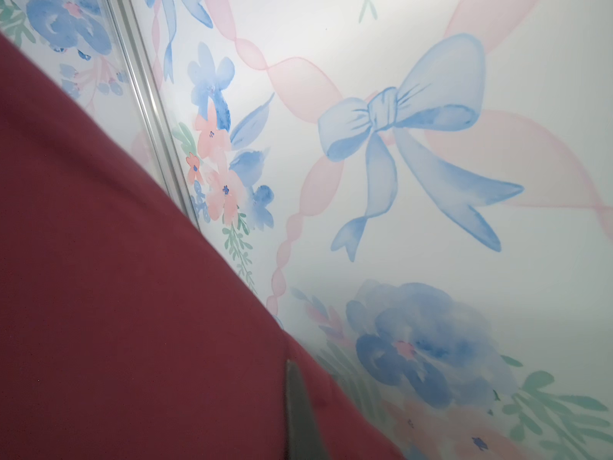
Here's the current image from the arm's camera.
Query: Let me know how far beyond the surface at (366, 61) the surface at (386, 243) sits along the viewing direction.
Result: Just about 3.8 centimetres.
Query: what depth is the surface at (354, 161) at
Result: I'd estimate 26.9 centimetres.
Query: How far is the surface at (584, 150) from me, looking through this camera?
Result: 17.7 centimetres, roughly.
